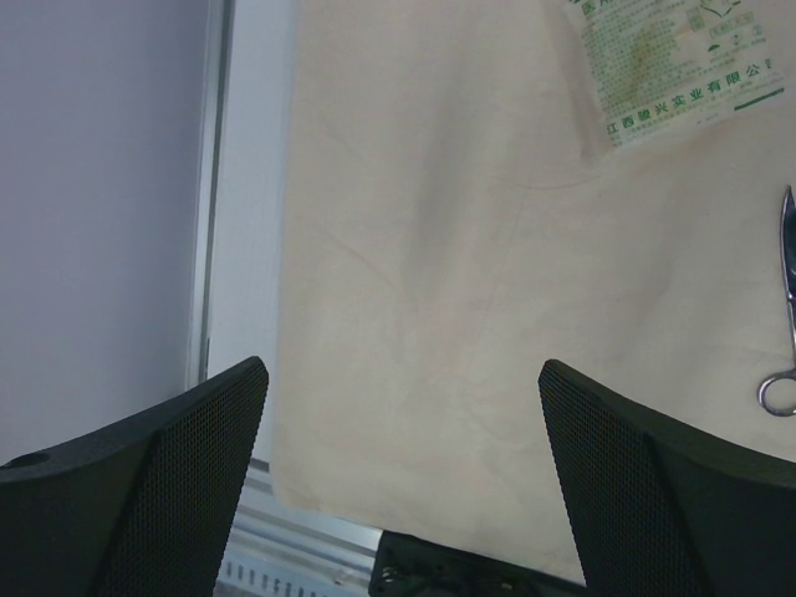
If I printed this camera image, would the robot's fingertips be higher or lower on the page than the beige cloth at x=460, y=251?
Lower.

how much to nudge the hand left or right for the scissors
Right by 22.0 centimetres.

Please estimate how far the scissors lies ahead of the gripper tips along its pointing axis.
5.7 centimetres.

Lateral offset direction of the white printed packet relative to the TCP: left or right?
Right.

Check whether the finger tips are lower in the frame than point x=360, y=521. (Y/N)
N.

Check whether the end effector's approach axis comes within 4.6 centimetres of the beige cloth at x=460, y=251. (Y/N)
N.

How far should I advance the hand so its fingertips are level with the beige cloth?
13.9 centimetres.

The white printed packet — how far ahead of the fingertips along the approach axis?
15.3 centimetres.

